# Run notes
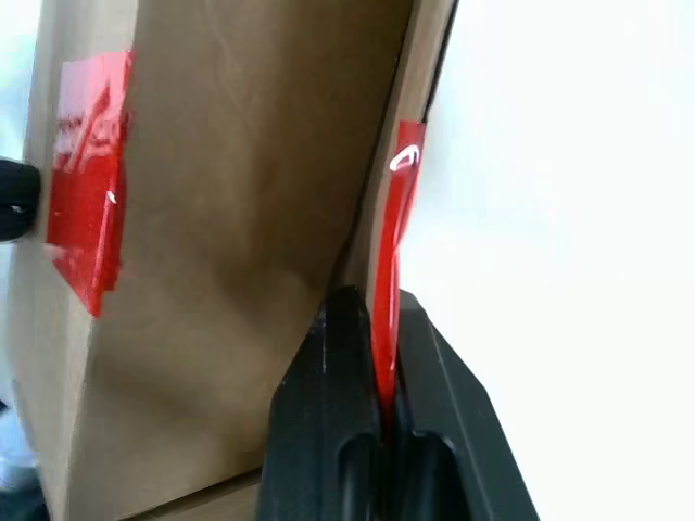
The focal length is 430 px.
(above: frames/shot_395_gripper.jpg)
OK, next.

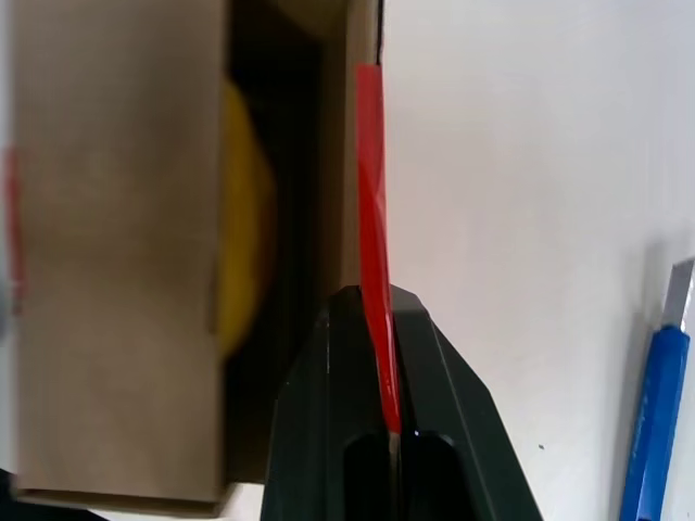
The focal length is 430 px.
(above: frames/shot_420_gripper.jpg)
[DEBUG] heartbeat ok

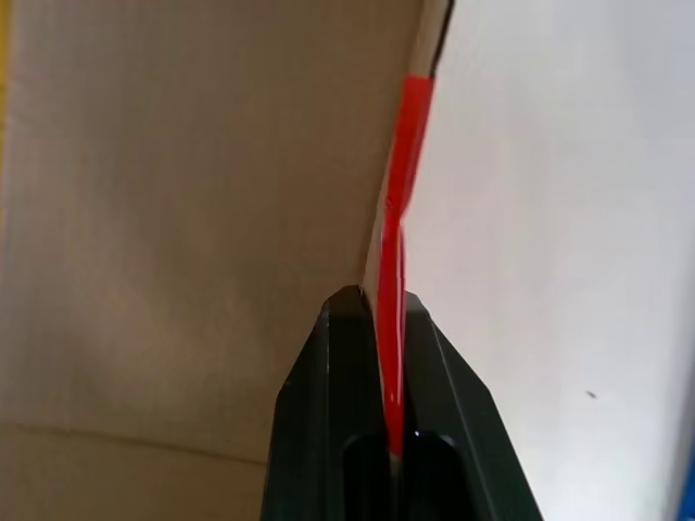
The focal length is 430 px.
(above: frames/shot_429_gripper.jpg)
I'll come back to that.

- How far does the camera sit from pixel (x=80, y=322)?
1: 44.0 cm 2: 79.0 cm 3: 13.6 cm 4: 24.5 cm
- 3
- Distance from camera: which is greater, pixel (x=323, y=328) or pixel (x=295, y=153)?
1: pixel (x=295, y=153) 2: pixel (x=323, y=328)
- 1
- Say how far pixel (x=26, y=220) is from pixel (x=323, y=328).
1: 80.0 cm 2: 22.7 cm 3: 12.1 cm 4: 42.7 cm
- 3
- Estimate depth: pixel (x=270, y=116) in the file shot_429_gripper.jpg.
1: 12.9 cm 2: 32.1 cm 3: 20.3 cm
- 1
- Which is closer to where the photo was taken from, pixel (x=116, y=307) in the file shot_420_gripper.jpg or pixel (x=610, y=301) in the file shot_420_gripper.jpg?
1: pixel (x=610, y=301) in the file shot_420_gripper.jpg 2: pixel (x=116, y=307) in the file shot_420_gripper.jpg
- 2
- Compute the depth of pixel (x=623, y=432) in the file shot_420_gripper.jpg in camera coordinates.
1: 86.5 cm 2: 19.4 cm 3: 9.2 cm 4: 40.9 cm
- 2
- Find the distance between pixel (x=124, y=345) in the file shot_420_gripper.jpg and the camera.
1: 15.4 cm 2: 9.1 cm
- 2
